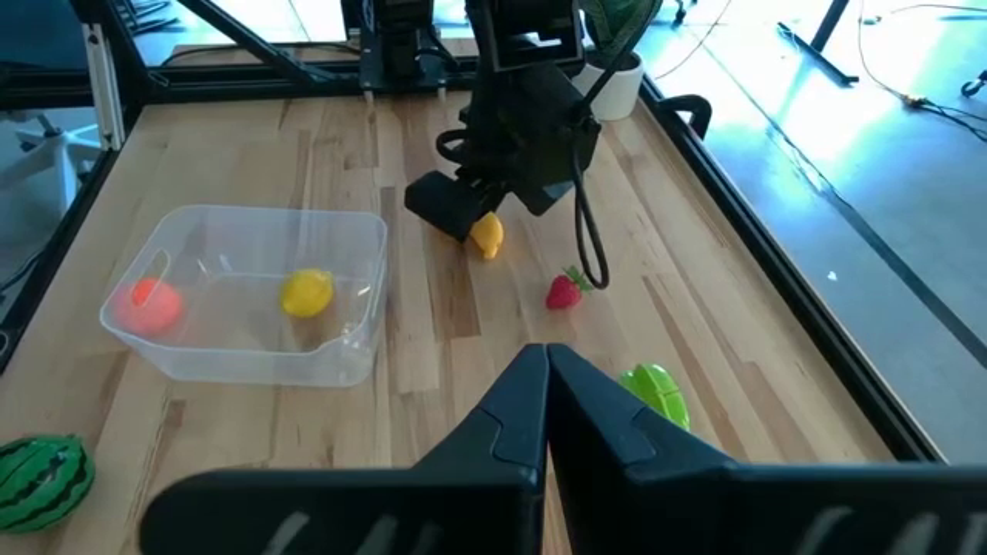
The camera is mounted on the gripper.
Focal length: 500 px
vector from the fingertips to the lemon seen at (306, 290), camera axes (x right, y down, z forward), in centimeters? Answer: [-18.4, -0.9, 34.1]
